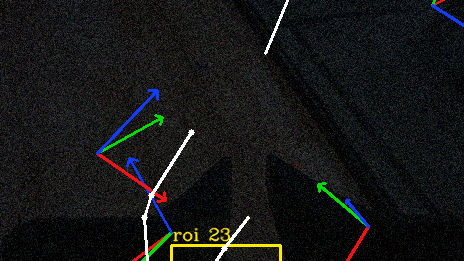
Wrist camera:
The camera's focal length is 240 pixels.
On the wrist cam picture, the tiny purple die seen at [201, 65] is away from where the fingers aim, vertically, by 2 cm up.
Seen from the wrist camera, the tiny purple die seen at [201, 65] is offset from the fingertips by 5 cm left.
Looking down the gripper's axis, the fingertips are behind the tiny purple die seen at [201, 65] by 25 cm.
